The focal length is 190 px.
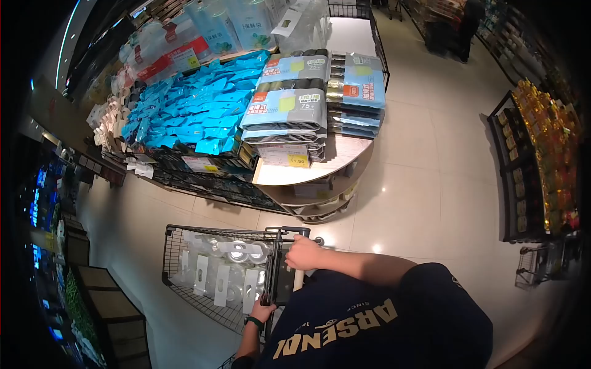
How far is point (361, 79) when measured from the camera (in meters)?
0.43

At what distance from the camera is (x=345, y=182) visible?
837mm

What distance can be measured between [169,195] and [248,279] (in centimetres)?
168.9

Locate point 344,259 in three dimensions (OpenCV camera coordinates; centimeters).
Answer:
(10.3, 18.3, 43.8)

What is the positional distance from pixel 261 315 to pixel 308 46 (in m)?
0.89

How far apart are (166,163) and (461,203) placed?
2.27 m

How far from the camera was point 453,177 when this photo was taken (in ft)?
4.38

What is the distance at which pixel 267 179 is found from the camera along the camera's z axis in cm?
56.9

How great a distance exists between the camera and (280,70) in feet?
1.56

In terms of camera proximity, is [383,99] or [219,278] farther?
[219,278]

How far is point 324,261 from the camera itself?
46.0 centimetres

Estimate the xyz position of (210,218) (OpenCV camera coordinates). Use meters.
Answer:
(-0.885, 0.316, 1.637)

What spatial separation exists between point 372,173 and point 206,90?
4.446ft

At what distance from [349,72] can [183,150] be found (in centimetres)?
58.3

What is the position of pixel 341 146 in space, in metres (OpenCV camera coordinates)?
(0.118, -0.122, 0.568)

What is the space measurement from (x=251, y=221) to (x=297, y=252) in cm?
113.0

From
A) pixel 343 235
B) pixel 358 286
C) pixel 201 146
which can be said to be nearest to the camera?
pixel 358 286

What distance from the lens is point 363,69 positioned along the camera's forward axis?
43.3cm

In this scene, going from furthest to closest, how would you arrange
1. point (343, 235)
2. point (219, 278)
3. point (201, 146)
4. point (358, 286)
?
point (343, 235)
point (219, 278)
point (201, 146)
point (358, 286)

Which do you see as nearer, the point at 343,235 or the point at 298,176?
the point at 298,176

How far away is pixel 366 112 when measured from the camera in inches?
18.60

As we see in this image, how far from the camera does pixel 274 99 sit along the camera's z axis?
1.442 feet

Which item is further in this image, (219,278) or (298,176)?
(219,278)
